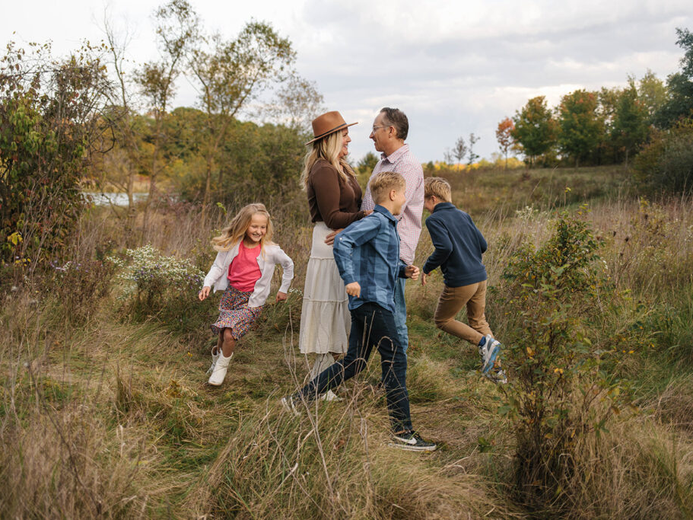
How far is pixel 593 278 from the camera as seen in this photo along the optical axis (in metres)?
4.60

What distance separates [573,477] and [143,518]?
1781 mm

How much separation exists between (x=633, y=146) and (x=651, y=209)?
100ft

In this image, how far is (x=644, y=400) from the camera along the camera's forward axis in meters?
3.79

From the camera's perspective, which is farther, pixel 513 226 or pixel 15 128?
pixel 513 226

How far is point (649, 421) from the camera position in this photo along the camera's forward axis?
2.93 meters

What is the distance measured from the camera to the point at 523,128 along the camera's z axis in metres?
41.5

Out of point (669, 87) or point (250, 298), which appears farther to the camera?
point (669, 87)

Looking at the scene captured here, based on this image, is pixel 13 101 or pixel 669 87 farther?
pixel 669 87

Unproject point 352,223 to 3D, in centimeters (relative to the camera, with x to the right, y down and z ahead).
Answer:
(3, -21, 312)

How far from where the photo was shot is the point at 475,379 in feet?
12.7

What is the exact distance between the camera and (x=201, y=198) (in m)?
19.2

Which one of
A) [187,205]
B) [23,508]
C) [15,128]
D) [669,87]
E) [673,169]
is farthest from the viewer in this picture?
[669,87]

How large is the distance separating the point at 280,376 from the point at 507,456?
2.00 meters

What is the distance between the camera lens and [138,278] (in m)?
5.03

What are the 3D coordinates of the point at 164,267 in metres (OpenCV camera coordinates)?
(-1.72, 0.07, 5.13)

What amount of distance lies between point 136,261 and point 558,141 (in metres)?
38.0

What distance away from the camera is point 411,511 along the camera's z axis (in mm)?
2299

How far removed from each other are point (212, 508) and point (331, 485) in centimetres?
53

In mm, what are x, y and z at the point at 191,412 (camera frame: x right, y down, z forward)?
(-899, 881, 3133)

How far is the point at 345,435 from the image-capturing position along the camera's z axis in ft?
8.43

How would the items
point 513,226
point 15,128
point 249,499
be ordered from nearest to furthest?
point 249,499 → point 15,128 → point 513,226

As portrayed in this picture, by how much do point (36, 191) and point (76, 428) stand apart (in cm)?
354
